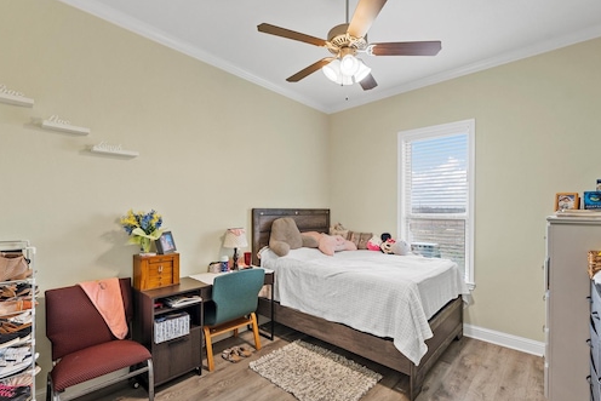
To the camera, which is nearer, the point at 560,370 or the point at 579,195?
the point at 560,370

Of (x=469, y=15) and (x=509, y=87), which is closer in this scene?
(x=469, y=15)

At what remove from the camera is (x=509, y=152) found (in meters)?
2.88

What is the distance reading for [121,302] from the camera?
236 cm

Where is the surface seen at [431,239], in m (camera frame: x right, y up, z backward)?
(1.66, -0.49, -3.53)

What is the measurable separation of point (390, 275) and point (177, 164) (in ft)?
7.33

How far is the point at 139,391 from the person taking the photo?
2.32 m

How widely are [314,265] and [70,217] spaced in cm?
201

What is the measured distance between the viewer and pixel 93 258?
95.5 inches

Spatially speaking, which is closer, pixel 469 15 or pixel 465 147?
pixel 469 15

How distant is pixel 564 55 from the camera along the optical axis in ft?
8.43

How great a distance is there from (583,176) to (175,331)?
12.3 ft

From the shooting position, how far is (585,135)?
96.5 inches

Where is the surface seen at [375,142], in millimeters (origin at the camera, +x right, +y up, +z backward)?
(1065, 801, -4045)

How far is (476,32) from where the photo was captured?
2551 millimetres

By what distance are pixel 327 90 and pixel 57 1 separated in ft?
8.82

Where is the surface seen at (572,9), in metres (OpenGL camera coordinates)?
(2.15, 1.50, -2.19)

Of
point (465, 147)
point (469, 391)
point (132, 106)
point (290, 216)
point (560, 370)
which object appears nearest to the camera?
point (560, 370)

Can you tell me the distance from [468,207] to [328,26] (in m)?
2.37

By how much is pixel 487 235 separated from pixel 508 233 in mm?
197

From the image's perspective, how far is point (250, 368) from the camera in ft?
8.41

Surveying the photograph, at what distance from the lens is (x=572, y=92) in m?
2.53

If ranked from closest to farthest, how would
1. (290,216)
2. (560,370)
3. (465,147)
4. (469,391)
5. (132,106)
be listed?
1. (560,370)
2. (469,391)
3. (132,106)
4. (465,147)
5. (290,216)
